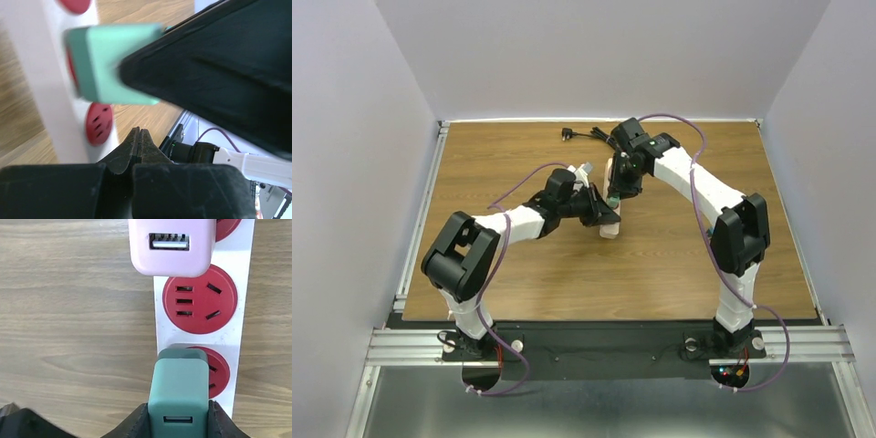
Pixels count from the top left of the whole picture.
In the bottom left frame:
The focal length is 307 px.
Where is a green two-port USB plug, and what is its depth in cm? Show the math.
Pixel: (178, 406)
Opposite edges: (148, 406), (208, 406)
Apparent span = 208 - 148 = 60 px
Real span ≈ 2.5 cm
Distance from the camera = focal length × real span / apparent span = 307 × 2.5 / 60 = 12.8 cm
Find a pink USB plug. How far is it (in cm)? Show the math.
Pixel: (171, 221)
Opposite edges: (129, 230), (215, 230)
Apparent span = 215 - 129 = 86 px
Real span ≈ 2.5 cm
Distance from the camera = focal length × real span / apparent span = 307 × 2.5 / 86 = 8.9 cm
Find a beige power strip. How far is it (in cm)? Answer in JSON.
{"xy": [231, 343], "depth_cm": 15.6}
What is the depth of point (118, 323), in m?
0.28
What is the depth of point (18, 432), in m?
0.14
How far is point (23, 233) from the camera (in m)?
0.26
